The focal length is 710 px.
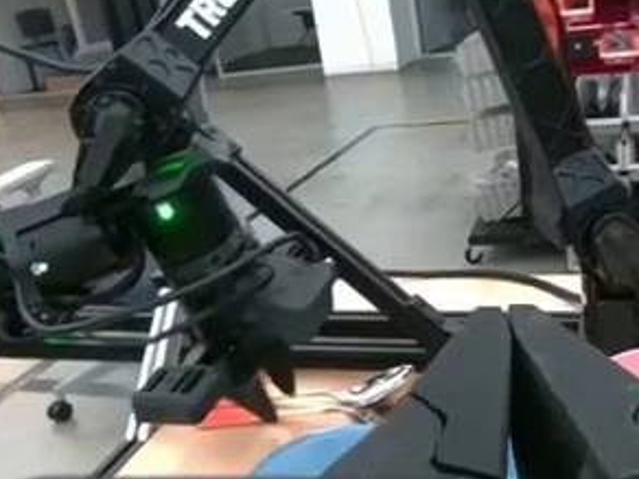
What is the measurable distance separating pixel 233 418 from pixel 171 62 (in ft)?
0.944

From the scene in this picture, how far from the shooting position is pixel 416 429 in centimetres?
6.6

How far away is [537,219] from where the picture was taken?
0.521m

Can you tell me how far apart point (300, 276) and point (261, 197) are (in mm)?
122

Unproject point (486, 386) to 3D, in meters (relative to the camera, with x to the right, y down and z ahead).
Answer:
(0.018, 0.016, 0.075)

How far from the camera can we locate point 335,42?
211.20 inches

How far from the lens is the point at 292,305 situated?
18.48 inches

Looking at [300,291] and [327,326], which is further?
[327,326]

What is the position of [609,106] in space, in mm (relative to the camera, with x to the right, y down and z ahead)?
(858, -395, 1978)

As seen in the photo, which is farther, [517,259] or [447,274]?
[517,259]

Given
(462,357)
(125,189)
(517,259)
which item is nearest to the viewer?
(462,357)

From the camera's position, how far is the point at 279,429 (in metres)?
0.560

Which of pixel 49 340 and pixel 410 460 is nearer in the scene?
pixel 410 460

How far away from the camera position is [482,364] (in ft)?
0.266

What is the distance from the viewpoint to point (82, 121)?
0.449 meters

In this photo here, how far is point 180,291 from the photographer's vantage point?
1.523ft

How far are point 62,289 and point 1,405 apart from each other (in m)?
2.156

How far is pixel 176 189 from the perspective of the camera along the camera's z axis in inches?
18.17

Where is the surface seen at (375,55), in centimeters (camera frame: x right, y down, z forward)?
(43.9, -140.9, 537.2)

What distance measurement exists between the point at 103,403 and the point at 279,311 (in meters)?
1.973

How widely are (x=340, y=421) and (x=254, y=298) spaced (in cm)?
13.8

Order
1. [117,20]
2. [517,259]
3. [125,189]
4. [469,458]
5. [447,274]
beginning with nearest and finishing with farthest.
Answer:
1. [469,458]
2. [125,189]
3. [117,20]
4. [447,274]
5. [517,259]

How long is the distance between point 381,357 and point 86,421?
1.816 meters
